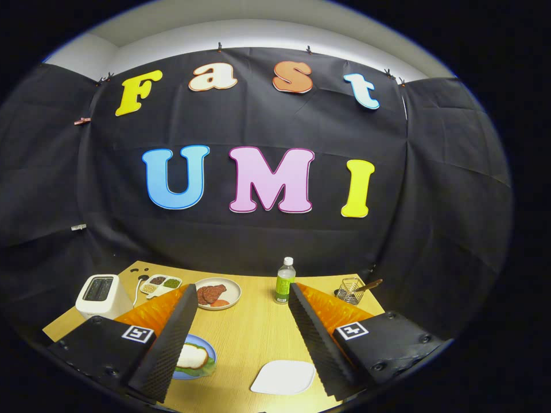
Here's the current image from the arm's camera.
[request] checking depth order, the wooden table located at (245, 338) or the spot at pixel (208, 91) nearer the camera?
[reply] The wooden table located at (245, 338)
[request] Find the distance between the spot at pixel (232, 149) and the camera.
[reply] 73.4 cm
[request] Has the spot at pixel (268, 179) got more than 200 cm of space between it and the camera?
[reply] No
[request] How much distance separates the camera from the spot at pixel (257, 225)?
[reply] 81.2 cm
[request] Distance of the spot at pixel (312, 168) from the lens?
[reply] 78.5 cm
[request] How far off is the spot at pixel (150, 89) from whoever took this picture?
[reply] 61.7 cm
